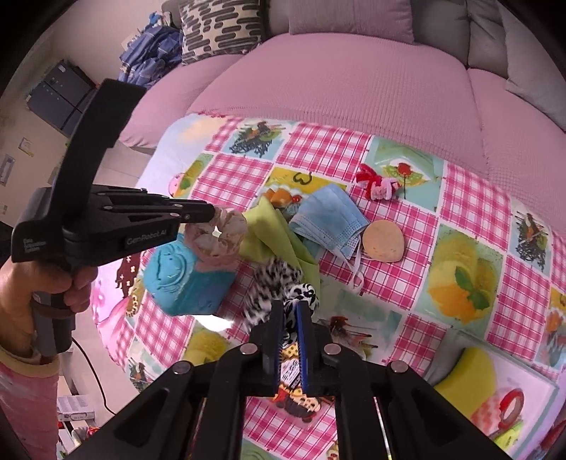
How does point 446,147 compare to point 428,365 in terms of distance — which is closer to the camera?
point 428,365

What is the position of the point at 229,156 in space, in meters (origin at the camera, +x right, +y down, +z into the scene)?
(-0.101, -0.163, 0.346)

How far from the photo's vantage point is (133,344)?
1.005 ft

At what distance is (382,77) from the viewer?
0.324 m

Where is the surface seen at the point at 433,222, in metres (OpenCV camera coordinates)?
(0.182, -0.034, 0.225)

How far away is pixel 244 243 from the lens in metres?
0.281

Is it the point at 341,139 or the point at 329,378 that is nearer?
the point at 329,378

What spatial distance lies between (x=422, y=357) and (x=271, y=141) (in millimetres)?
376

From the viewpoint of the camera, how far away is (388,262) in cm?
22.1

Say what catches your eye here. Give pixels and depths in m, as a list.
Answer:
- checked tablecloth (471, 219): 0.207 m
- pink flowered scrunchie (220, 235): 0.209 m
- blue container (184, 279): 0.202 m
- blue face mask (327, 219): 0.244 m
- round beige sponge (383, 240): 0.220 m

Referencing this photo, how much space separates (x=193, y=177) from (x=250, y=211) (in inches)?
6.11

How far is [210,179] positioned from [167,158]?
17.4 centimetres

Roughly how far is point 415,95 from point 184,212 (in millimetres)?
460

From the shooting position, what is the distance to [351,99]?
1.083ft

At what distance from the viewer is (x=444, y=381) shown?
0.514 feet

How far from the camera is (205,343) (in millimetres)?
269

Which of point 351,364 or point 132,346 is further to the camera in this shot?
point 132,346

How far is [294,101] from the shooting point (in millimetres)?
370
